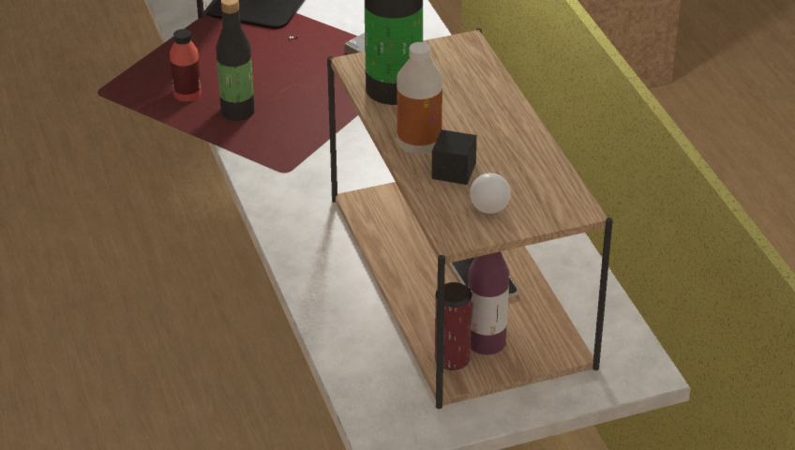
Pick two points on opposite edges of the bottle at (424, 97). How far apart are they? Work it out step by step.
Physical span ≈ 6.5 cm
Endpoints: (397, 97), (442, 97)
Span in pixels = 442 − 397 = 45 px
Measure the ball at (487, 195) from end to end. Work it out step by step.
Physical span ≈ 5.5 cm
Endpoints: (476, 207), (504, 179)
Span in pixels = √((504 − 476)² + (207 − 179)²) = 40 px
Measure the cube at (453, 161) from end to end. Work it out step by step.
Physical span ≈ 7.0 cm
Endpoints: (450, 181), (458, 133)
Span in pixels = √((458 − 450)² + (181 − 133)²) = 49 px
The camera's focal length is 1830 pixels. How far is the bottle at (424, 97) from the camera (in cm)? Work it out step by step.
Distance = focal length × physical span ÷ span in pixels = 1830 × 6.5 ÷ 45 = 264.3 cm
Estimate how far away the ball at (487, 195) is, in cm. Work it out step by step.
Distance = focal length × physical span ÷ span in pixels = 1830 × 5.5 ÷ 40 = 251.6 cm
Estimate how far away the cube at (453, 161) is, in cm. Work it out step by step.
Distance = focal length × physical span ÷ span in pixels = 1830 × 7.0 ÷ 49 = 261.4 cm
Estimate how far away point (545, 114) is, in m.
3.584
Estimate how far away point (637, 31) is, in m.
4.491
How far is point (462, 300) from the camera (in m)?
2.641
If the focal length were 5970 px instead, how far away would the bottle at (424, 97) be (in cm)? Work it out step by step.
Distance = focal length × physical span ÷ span in pixels = 5970 × 6.5 ÷ 45 = 862.3 cm
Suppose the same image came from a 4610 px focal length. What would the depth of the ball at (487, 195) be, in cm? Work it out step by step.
Distance = focal length × physical span ÷ span in pixels = 4610 × 5.5 ÷ 40 = 633.9 cm
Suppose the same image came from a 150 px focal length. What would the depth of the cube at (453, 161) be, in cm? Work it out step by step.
Distance = focal length × physical span ÷ span in pixels = 150 × 7.0 ÷ 49 = 21.4 cm
